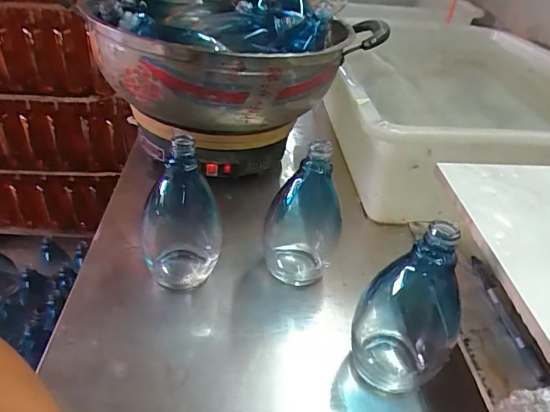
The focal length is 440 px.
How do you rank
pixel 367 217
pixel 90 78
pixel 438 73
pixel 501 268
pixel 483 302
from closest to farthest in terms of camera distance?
pixel 501 268 → pixel 483 302 → pixel 367 217 → pixel 438 73 → pixel 90 78

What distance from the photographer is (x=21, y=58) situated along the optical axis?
106.9 centimetres

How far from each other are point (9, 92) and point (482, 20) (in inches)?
48.85

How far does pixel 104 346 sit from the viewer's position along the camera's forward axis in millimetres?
355

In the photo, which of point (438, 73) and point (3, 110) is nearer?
point (438, 73)

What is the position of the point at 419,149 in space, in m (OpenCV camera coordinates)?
(0.157, -0.061, 0.482)

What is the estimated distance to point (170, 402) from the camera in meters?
0.323

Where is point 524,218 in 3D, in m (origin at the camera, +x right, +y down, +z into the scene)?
(0.197, 0.010, 0.354)

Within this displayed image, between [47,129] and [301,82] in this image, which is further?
[47,129]

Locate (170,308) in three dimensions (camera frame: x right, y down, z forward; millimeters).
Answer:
(-97, 95, 403)

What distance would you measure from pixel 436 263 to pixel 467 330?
80 millimetres

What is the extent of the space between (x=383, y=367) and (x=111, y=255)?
28.5 cm

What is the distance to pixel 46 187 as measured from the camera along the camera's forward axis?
1.242 meters

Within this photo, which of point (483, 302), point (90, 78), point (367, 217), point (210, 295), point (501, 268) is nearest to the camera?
point (501, 268)

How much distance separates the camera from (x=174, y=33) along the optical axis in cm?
49.8

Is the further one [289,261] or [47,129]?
[47,129]

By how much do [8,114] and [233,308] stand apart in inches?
41.37

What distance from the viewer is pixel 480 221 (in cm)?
34.3

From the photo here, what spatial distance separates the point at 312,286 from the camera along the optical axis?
1.469 ft

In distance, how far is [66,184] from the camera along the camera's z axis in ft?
4.033

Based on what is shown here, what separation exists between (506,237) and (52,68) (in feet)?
3.648

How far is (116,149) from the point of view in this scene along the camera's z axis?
1136 millimetres

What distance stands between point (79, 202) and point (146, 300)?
97.4 centimetres
